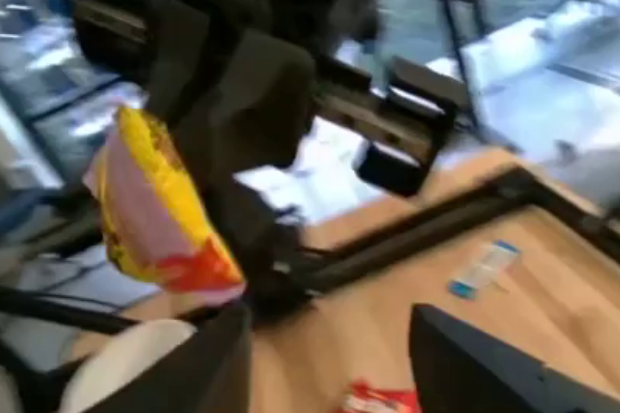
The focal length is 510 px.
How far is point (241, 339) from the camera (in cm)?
8.8
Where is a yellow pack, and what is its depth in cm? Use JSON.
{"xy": [157, 199], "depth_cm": 13.2}
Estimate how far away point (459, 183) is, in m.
0.741
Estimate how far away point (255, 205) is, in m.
0.610
